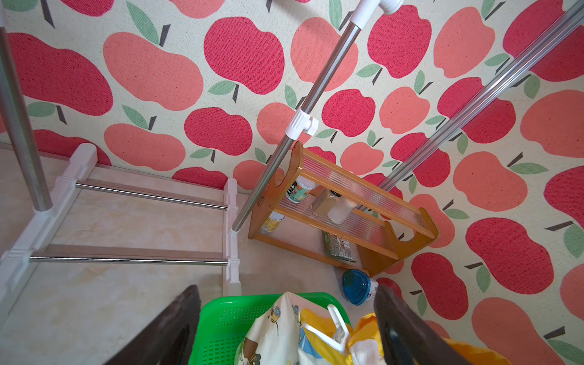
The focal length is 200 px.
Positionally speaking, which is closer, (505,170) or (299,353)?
(299,353)

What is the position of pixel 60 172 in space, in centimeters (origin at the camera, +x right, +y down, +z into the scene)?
(-53.3, -1.4, 47.6)

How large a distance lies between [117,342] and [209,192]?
379 mm

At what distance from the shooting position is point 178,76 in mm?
458

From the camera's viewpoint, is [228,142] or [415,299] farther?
[415,299]

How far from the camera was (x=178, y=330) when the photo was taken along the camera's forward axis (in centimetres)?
7.6

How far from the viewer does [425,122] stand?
71.2 cm

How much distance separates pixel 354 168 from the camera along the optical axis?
804mm

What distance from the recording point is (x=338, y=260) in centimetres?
71.6

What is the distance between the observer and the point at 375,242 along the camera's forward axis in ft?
2.227

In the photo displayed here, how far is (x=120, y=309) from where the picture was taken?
0.383 m

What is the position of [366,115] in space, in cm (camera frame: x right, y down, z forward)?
(25.0, -18.8, 64.6)

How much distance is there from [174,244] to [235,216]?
165mm

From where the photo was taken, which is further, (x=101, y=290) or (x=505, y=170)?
(x=505, y=170)

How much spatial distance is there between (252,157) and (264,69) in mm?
253

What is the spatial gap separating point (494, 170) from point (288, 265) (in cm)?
67.6

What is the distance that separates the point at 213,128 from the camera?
0.560 m

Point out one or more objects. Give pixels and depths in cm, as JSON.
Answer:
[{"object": "blue-lidded jar", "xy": [357, 286], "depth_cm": 65.3}]
